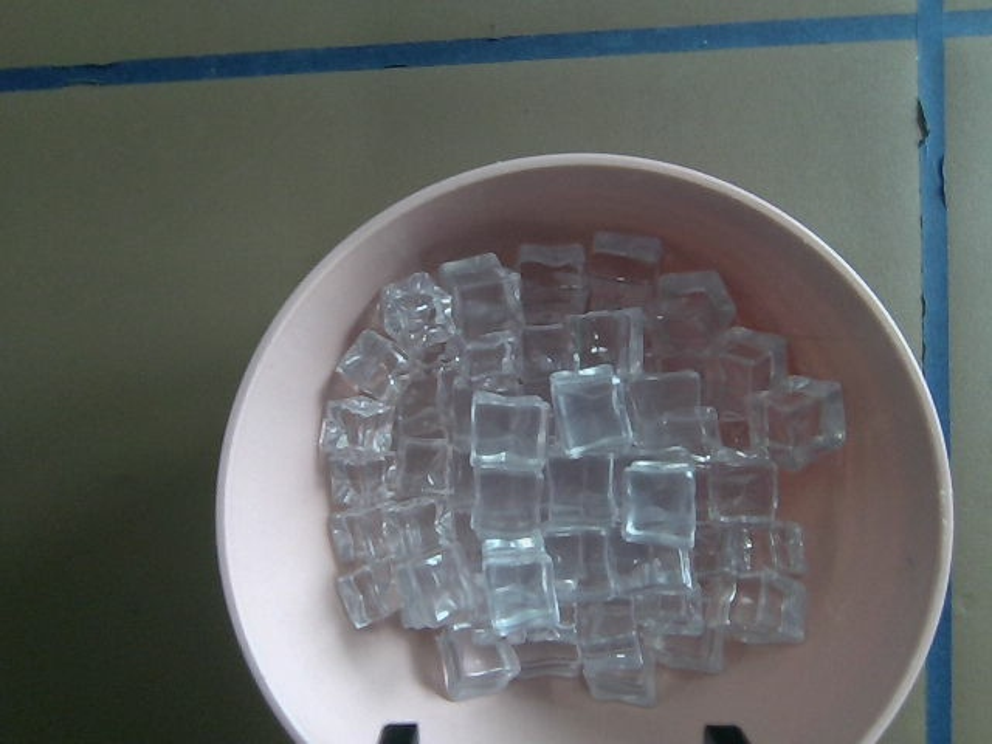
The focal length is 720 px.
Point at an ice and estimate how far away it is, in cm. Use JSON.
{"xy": [794, 419], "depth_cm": 23.1}
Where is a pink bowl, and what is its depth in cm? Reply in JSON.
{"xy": [873, 504], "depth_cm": 21.9}
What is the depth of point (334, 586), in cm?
25.2
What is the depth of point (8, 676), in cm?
31.3
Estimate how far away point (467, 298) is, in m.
0.243
